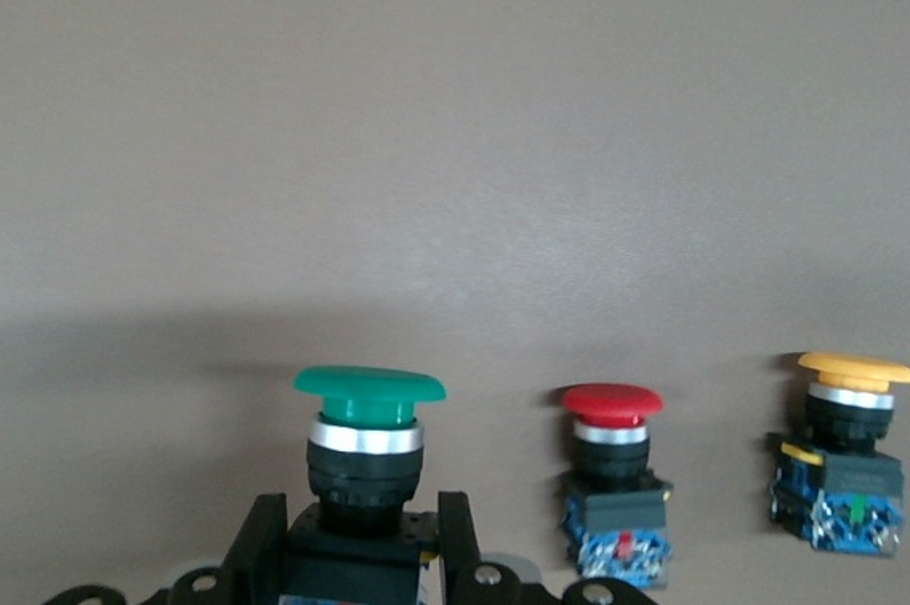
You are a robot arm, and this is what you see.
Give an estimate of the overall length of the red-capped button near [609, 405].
Around 0.036 m, longest side.
